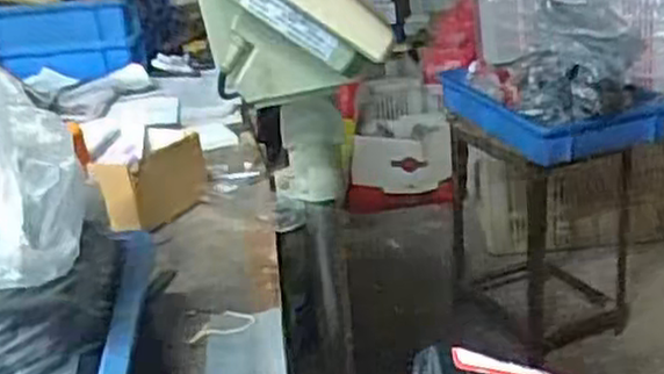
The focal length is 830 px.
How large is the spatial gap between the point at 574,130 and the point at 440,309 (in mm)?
656

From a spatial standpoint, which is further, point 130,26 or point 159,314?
point 130,26

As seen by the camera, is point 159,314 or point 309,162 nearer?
point 159,314

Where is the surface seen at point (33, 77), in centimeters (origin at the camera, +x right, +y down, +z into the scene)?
(-48.1, -17.6, 145.1)

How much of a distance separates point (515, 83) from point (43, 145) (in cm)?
115.9

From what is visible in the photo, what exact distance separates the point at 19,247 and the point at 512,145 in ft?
3.72

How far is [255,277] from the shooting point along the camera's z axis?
2.329 ft

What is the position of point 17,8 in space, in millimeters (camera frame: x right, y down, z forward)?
(-503, -286, 1454)

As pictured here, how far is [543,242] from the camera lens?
209.5 centimetres

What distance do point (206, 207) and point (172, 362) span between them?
0.29 meters

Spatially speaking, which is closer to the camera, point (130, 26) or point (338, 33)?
point (338, 33)

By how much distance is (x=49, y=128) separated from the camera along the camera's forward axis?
1.593ft

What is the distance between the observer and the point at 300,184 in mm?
817

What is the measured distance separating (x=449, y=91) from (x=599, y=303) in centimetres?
59.3

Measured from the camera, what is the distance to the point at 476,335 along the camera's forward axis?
1.88 m

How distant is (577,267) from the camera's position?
6.902 feet

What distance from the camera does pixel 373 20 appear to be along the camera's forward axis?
26.04 inches

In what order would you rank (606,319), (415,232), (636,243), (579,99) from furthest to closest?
1. (415,232)
2. (636,243)
3. (606,319)
4. (579,99)

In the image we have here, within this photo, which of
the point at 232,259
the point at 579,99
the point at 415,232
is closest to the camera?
the point at 232,259

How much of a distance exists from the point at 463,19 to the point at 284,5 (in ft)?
6.47

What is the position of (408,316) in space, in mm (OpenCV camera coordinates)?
(173, 289, 1838)

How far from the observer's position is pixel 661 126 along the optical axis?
143.6cm

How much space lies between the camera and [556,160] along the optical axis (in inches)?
55.67
